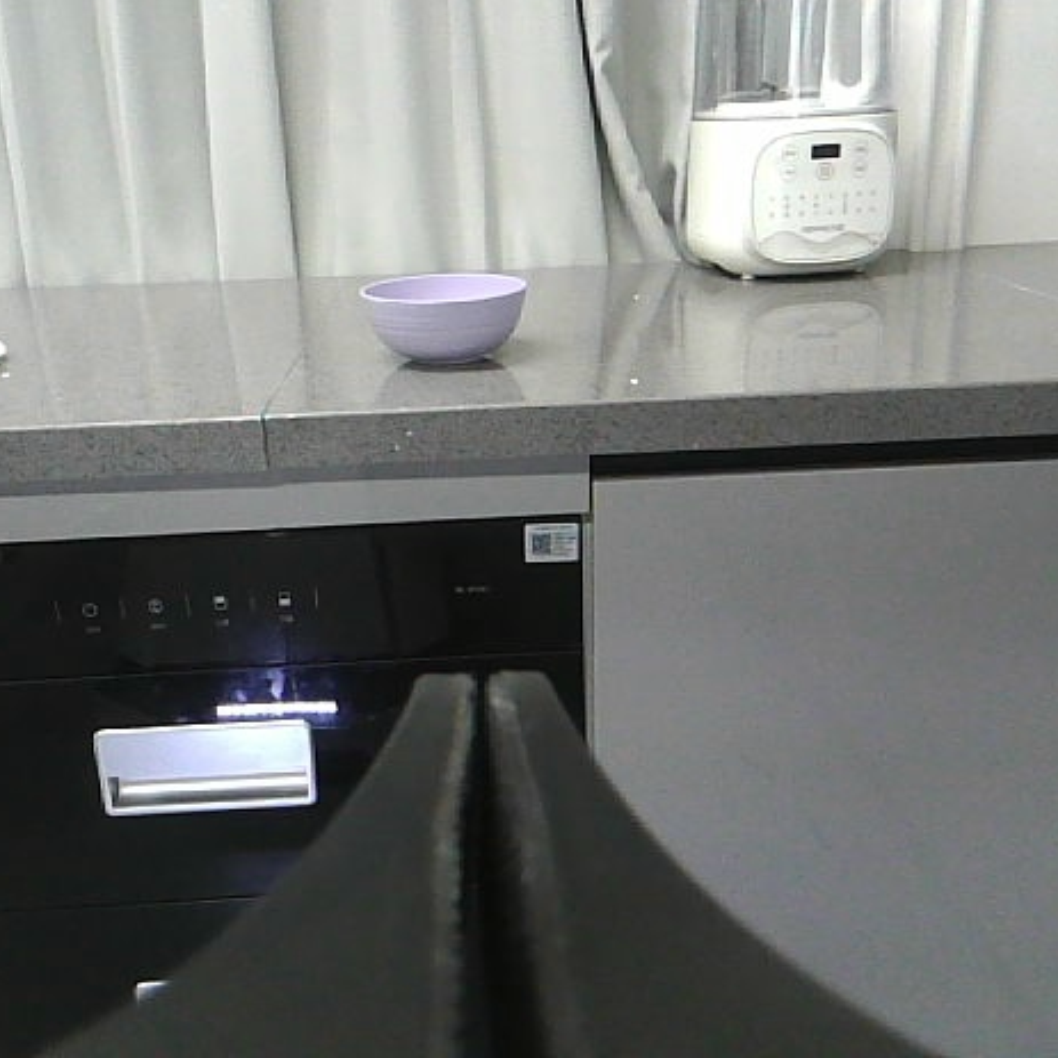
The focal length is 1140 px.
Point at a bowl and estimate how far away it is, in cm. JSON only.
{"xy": [430, 316], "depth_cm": 85.6}
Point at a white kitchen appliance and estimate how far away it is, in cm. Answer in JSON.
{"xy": [791, 142], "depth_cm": 115.1}
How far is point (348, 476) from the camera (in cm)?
81.1
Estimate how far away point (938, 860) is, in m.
0.927
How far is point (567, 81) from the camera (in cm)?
133.0
